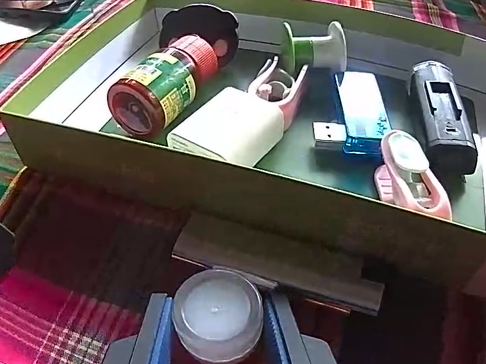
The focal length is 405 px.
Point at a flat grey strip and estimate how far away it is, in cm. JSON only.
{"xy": [275, 258], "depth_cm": 13.4}
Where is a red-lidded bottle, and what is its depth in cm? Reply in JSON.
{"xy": [157, 88], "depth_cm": 17.1}
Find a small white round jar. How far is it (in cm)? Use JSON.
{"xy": [216, 323], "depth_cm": 11.3}
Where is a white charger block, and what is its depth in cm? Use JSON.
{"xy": [230, 127], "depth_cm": 16.0}
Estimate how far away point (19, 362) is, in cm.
12.5
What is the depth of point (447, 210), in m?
0.125
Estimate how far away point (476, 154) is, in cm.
14.7
